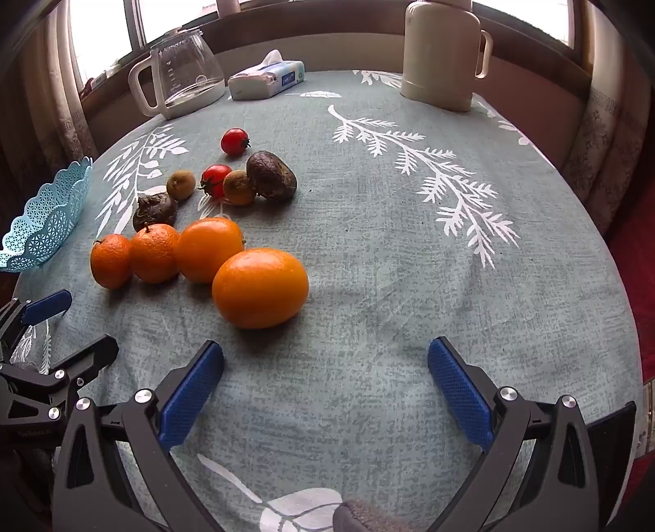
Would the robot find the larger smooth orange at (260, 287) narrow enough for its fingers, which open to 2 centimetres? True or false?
false
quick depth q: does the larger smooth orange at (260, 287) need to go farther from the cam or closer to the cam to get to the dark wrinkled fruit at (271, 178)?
farther
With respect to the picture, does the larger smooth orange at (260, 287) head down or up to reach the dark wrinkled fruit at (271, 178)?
up
